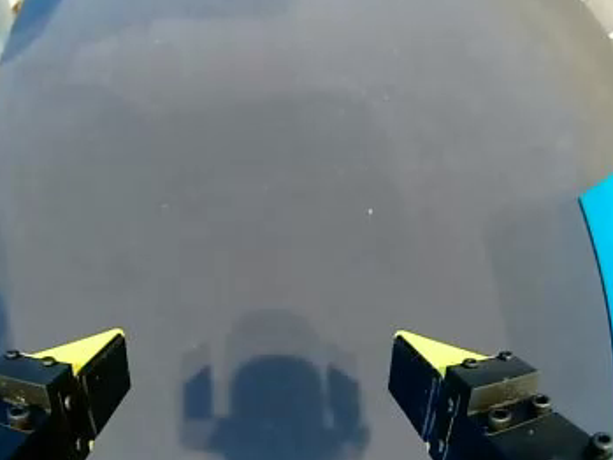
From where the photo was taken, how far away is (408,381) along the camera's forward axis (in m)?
0.103

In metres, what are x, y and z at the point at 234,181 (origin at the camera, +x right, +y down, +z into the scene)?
(-0.059, -0.039, 0.296)

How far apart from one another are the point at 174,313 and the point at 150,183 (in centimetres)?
11.2

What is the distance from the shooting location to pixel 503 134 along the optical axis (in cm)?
33.2

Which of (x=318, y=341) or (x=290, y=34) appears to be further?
(x=290, y=34)

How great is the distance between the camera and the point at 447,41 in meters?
0.364

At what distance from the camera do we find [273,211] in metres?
0.292

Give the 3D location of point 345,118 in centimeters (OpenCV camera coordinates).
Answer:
(3.6, -10.0, 32.2)

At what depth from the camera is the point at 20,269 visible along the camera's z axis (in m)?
0.257

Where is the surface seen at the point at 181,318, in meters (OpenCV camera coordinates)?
(-0.092, 0.068, 0.262)

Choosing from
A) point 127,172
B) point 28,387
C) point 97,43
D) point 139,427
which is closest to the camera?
point 28,387

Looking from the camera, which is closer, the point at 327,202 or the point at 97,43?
the point at 327,202

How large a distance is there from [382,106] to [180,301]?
0.246 m

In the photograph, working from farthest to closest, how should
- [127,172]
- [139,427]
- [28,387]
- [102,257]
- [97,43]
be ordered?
[97,43] → [127,172] → [102,257] → [139,427] → [28,387]

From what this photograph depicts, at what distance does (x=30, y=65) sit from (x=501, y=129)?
1.776 ft

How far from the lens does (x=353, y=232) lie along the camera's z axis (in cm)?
29.2

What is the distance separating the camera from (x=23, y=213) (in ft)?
0.893

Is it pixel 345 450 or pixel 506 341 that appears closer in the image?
pixel 345 450

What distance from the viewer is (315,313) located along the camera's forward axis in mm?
272

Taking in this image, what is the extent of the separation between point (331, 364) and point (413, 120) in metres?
0.226

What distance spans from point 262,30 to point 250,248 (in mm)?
234

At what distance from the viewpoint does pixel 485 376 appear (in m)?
0.074

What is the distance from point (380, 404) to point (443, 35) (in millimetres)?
384
